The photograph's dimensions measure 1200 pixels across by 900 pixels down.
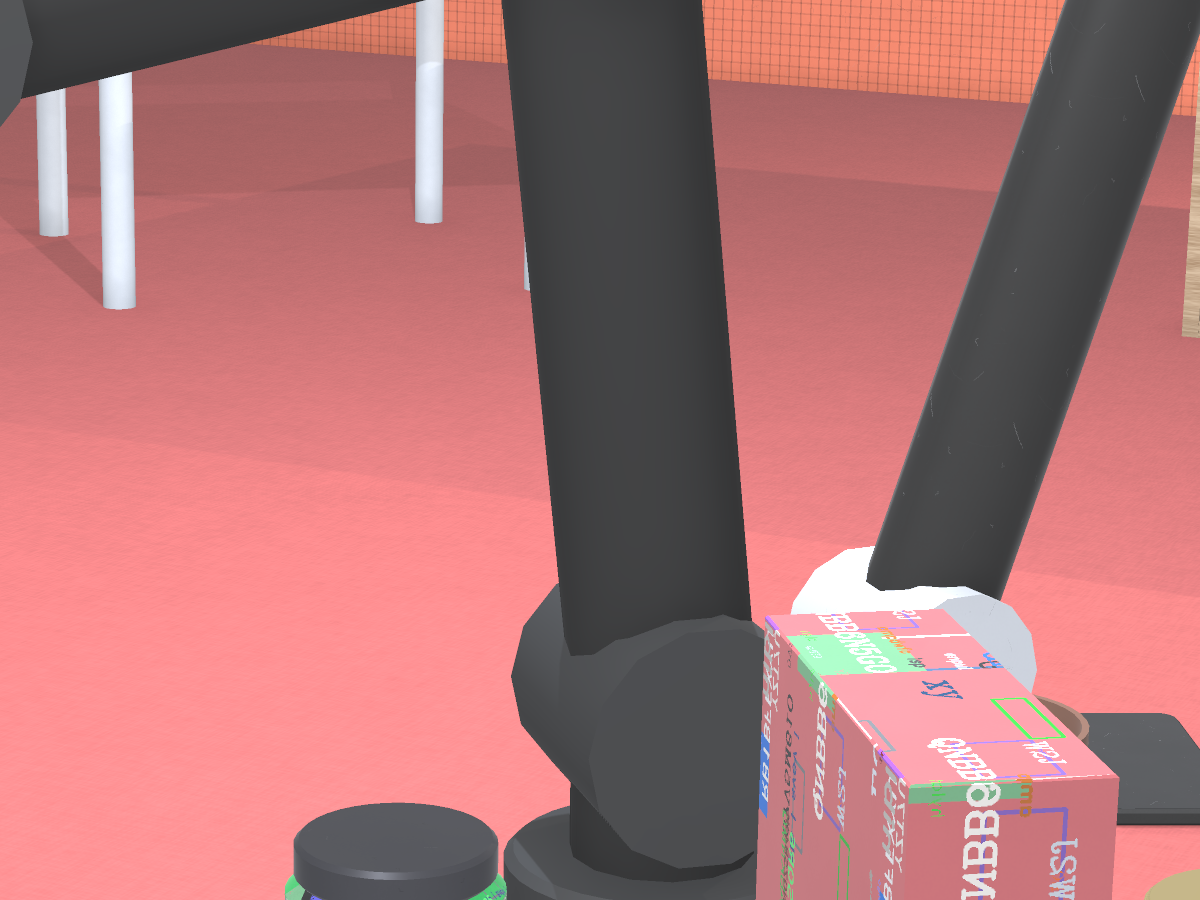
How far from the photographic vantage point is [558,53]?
1.167m

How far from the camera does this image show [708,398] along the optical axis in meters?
1.213

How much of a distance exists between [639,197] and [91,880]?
407mm

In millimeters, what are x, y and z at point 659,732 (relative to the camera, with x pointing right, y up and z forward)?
(24, -114, 1216)

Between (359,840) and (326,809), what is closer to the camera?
(359,840)

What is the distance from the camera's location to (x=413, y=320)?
2.576 meters

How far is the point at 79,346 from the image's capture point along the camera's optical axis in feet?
8.023

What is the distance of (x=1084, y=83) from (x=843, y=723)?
289 millimetres

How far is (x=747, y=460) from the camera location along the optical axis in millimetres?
2114

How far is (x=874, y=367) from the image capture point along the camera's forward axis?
7.958 ft

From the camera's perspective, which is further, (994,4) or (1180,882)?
(994,4)

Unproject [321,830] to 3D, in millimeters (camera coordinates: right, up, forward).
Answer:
(-102, -139, 1107)

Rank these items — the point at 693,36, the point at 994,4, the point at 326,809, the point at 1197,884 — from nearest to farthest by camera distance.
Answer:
the point at 1197,884 < the point at 693,36 < the point at 326,809 < the point at 994,4

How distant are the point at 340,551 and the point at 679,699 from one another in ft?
2.225

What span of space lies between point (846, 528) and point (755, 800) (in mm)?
717

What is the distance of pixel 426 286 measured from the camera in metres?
2.730

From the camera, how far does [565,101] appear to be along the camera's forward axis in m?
1.172

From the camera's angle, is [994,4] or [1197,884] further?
[994,4]

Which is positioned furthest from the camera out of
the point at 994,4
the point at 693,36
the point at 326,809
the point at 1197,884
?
the point at 994,4

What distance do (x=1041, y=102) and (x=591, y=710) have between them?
31.5 cm

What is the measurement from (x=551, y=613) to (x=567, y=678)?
0.053 m

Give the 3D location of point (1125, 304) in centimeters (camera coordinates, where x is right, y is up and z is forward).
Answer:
(47.1, 13.0, 271.1)

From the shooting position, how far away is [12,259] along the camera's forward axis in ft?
9.259
